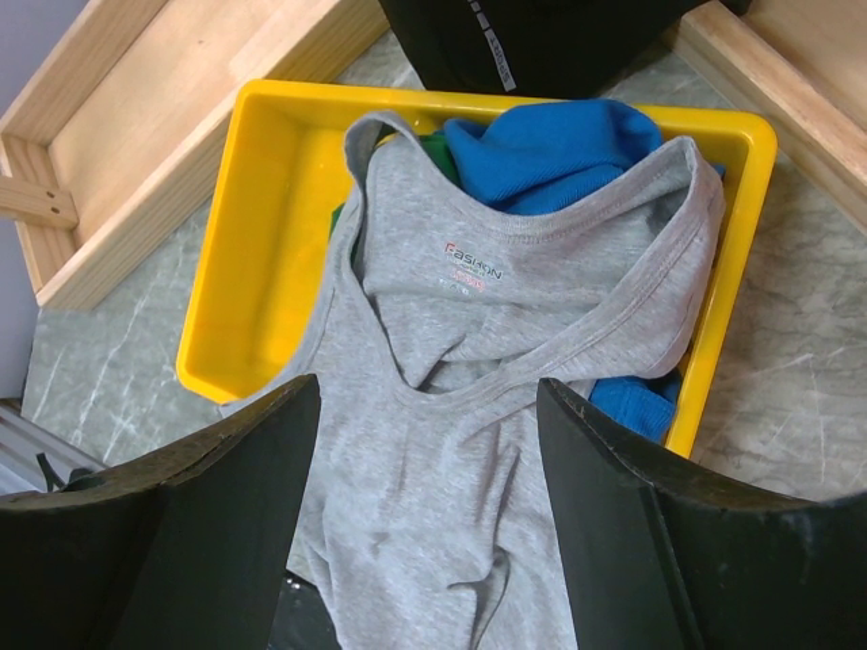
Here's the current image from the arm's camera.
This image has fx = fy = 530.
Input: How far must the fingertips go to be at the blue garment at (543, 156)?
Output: 6.2 in.
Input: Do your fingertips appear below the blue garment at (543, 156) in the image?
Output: Yes.
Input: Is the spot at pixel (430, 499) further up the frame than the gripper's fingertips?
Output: No.
